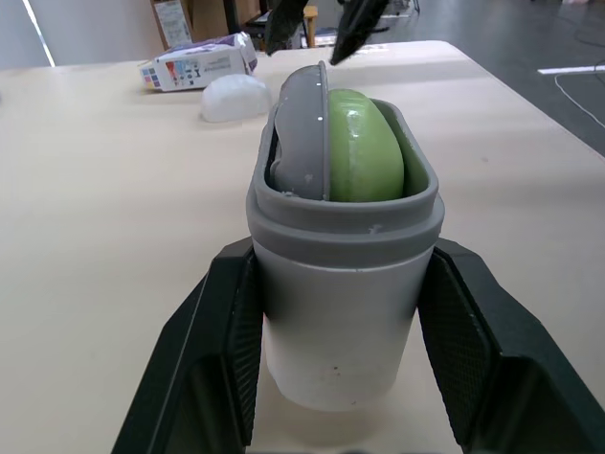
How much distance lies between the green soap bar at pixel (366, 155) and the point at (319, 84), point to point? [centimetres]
2.2 cm or so.
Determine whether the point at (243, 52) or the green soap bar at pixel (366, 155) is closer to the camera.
I'd say the green soap bar at pixel (366, 155).
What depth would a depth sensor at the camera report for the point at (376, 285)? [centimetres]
Approximately 7.2 cm.
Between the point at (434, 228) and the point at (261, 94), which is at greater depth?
It's the point at (261, 94).
